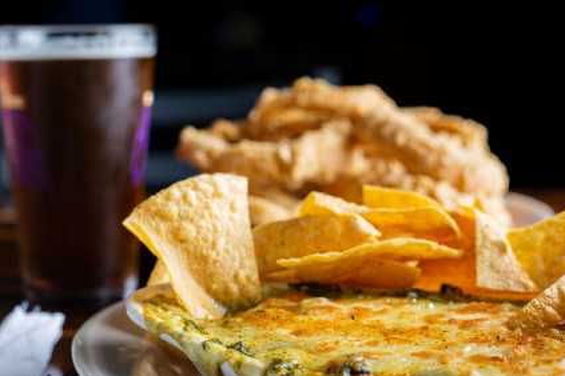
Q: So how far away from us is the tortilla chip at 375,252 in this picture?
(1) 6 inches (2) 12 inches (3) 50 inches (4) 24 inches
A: 4
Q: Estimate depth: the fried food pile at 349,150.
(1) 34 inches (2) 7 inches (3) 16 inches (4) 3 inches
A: 1
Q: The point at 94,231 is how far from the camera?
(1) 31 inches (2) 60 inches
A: 1
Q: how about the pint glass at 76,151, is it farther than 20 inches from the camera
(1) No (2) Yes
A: 2
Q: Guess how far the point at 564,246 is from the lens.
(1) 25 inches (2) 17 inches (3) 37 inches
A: 1
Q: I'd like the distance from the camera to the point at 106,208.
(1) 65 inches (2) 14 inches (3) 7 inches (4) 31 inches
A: 4
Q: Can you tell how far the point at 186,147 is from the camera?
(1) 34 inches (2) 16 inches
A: 1
